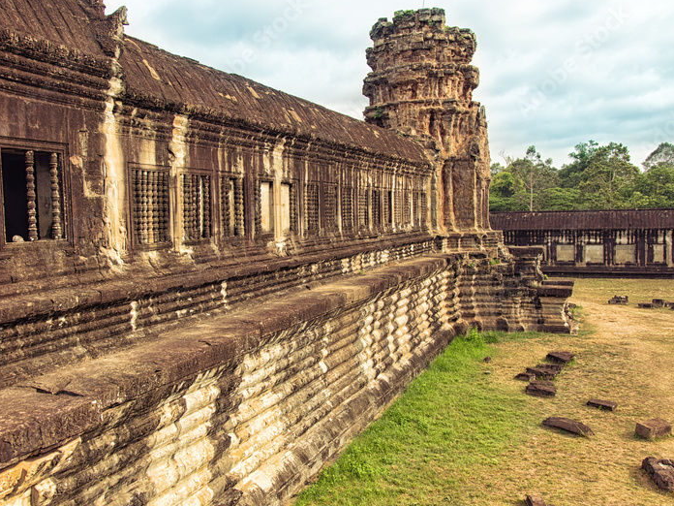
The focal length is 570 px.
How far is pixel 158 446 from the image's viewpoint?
12.4 ft

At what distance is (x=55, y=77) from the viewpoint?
3.49m

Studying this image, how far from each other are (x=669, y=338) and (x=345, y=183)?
9038mm

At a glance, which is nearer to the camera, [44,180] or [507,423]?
[44,180]

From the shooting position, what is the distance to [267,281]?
5.96 m

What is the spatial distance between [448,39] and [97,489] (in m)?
13.4

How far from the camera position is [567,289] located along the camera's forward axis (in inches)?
516

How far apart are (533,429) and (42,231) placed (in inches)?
248

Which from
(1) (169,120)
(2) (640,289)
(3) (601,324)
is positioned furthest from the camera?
(2) (640,289)

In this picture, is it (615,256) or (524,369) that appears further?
(615,256)

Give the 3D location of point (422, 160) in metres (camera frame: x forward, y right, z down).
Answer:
(11.92, 1.77, -1.94)

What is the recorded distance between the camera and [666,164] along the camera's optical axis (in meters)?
66.3

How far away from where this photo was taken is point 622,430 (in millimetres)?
7477

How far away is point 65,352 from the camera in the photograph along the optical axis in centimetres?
349

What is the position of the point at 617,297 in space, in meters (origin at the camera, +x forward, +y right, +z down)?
(18.41, 8.83, 1.38)

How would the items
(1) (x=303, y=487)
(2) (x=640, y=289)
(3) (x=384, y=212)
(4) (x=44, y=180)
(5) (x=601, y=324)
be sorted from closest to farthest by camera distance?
(4) (x=44, y=180) < (1) (x=303, y=487) < (3) (x=384, y=212) < (5) (x=601, y=324) < (2) (x=640, y=289)

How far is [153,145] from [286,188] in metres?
2.38

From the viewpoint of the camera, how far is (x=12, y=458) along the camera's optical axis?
2.43m

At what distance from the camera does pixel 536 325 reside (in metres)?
13.4

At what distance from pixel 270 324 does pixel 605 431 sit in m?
5.06

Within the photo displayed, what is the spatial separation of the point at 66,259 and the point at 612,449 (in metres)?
6.39

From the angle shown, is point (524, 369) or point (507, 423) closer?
point (507, 423)

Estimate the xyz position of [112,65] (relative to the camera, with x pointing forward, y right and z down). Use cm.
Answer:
(384, -156, -130)
